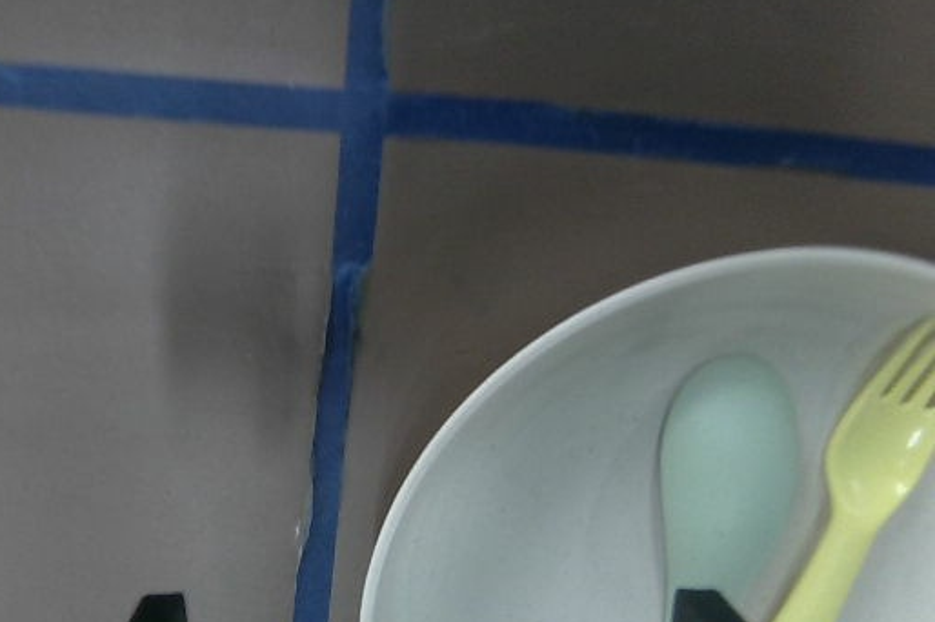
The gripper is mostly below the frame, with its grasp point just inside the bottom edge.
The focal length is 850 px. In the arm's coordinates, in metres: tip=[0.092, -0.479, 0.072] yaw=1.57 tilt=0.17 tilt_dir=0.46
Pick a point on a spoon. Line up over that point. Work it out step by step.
Spoon: at (730, 468)
Going straight down, the gripper lands at: (405, 508)
Error right in the picture ~ 0.085 m
Error up in the picture ~ 0.001 m
Picture right, in the arm's axes = (cos(yaw), sin(yaw)) = (cos(1.57), sin(1.57)) = (0.001, 1.000)
Picture up, in the arm's axes = (-sin(yaw), cos(yaw)) = (-1.000, 0.001)
Move = error right * picture right + error up * picture up = 0.085 * (0.001, 1.000) + 0.001 * (-1.000, 0.001) = (-0.001, 0.085) m
Target = tip + move = (0.092, -0.479) + (-0.001, 0.085) = (0.091, -0.394) m
Distance to move = sqrt((-0.001)**2 + 0.085**2) = 0.085 m
Already lined up (within 0.02 m)? 0.085 >= 0.02, so no
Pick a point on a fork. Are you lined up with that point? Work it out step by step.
Fork: at (881, 446)
Going straight down, the gripper lands at: (405, 508)
Error right in the picture ~ 0.127 m
Error up in the picture ~ 0.004 m
Picture right, in the arm's axes = (cos(yaw), sin(yaw)) = (cos(1.57), sin(1.57)) = (0.001, 1.000)
Picture up, in the arm's axes = (-sin(yaw), cos(yaw)) = (-1.000, 0.001)
Move = error right * picture right + error up * picture up = 0.127 * (0.001, 1.000) + 0.004 * (-1.000, 0.001) = (-0.004, 0.127) m
Target = tip + move = (0.092, -0.479) + (-0.004, 0.127) = (0.088, -0.352) m
Distance to move = sqrt((-0.004)**2 + 0.127**2) = 0.127 m
Lined up (within 0.02 m)? 0.127 >= 0.02, so no
